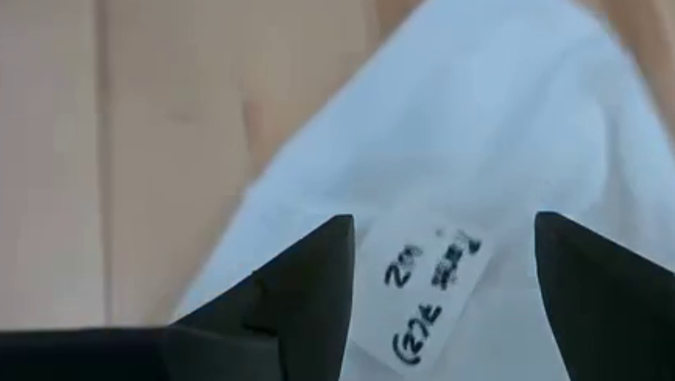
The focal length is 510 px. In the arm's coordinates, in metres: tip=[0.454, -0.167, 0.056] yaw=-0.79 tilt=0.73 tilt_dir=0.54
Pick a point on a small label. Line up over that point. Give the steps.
Small label: pixel (431, 289)
Where the gripper would land: (405, 268)
Offset right in the picture: about 0.007 m
Offset up in the picture: about -0.006 m
Picture right, in the arm's axes = (cos(yaw), sin(yaw)) = (cos(-0.79), sin(-0.79)) = (0.704, -0.710)
Picture up, in the arm's axes = (-sin(yaw), cos(yaw)) = (0.710, 0.704)
Move = offset right * picture right + offset up * picture up = 0.007 * (0.704, -0.710) + (-0.006) * (0.710, 0.704) = (0.001, -0.009) m
New position = tip + move = (0.454, -0.167) + (0.001, -0.009) = (0.455, -0.176) m
Distance to move = sqrt(0.001^2 + (-0.009)^2) = 0.009 m
Already lined up (within 0.02 m)? 0.009 < 0.02, so yes
